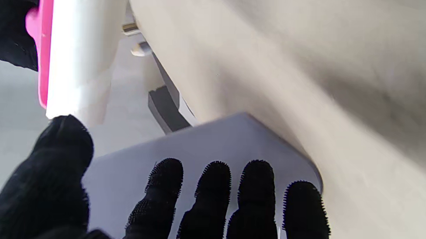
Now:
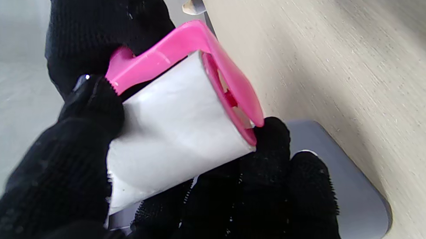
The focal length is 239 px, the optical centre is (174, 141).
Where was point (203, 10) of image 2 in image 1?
[150, 51]
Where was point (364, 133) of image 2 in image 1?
[277, 107]
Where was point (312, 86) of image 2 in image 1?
[235, 83]
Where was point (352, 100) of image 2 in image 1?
[261, 83]
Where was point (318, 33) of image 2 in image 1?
[224, 37]
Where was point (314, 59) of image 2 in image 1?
[229, 60]
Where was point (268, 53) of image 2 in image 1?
[201, 68]
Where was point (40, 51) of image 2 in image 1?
[2, 112]
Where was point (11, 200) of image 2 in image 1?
on the gripper
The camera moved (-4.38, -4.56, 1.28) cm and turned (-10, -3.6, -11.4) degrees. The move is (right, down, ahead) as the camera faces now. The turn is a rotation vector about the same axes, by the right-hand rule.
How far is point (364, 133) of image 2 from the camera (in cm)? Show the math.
In image 1: (277, 107)
Lens distortion: small
Without the rotation = (277, 107) rotated by (10, 3.6, 11.4) degrees = (309, 86)
Disparity in x = 309 − 364 = -55 px
Pixels from centre = 309 − 174 = 135 px
Depth = (focal length × move right − pixels from centre × move ahead) / disparity = (239 × (-4.38) − 135 × 1.28) / (-55) = (-1046.82 − 172.8) / (-55) = -1219.62 / (-55) = 22.2 cm
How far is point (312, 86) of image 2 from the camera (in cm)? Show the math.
In image 1: (235, 83)
Lens distortion: small
Without the rotation = (235, 83) rotated by (10, 3.6, 11.4) degrees = (271, 51)
Disparity in x = 271 − 312 = -41 px
Pixels from centre = 271 − 174 = 97 px
Depth = (focal length × move right − pixels from centre × move ahead) / disparity = (239 × (-4.38) − 97 × 1.28) / (-41) = (-1046.82 − 124.16) / (-41) = -1170.98 / (-41) = 28.6 cm
